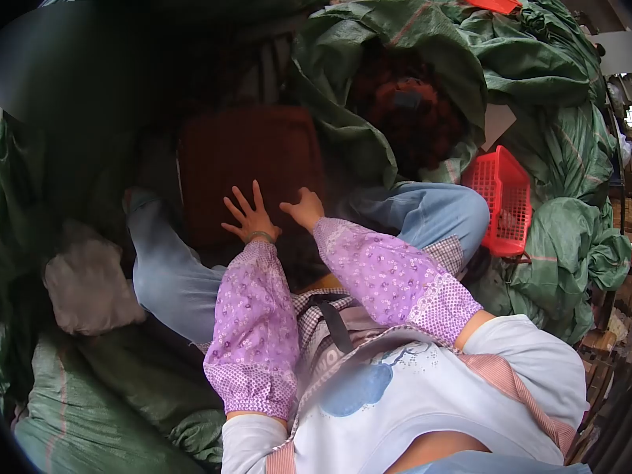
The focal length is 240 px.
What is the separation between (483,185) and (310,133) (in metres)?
0.578

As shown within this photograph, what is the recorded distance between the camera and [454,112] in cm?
66.7

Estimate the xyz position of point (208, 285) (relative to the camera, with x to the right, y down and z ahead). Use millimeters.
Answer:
(-168, 74, 346)

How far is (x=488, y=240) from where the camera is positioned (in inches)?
23.71

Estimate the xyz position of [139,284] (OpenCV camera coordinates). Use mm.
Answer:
(-262, 68, 285)

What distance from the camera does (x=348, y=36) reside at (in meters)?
0.488

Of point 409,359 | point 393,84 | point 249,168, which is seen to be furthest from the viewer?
point 393,84

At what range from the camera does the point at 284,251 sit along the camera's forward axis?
76.6 centimetres

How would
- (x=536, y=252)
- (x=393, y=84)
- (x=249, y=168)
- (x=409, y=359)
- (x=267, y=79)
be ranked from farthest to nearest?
(x=536, y=252), (x=267, y=79), (x=393, y=84), (x=249, y=168), (x=409, y=359)

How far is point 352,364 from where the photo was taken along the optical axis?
0.779ft

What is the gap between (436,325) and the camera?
230 mm

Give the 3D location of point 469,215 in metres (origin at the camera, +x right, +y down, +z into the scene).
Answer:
(0.306, -0.045, 0.418)

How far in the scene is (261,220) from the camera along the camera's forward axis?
0.478m

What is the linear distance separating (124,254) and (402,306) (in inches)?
31.07

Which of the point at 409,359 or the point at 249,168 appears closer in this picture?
the point at 409,359

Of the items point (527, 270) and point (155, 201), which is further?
point (527, 270)

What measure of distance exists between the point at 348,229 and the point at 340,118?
395 millimetres

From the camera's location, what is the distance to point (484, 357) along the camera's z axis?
15.9cm

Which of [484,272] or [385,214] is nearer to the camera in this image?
[385,214]

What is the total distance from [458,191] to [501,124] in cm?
88.0

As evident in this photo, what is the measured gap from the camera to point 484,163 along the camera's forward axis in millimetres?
652

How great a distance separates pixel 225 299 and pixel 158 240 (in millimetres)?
187

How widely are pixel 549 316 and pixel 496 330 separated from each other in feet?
4.350
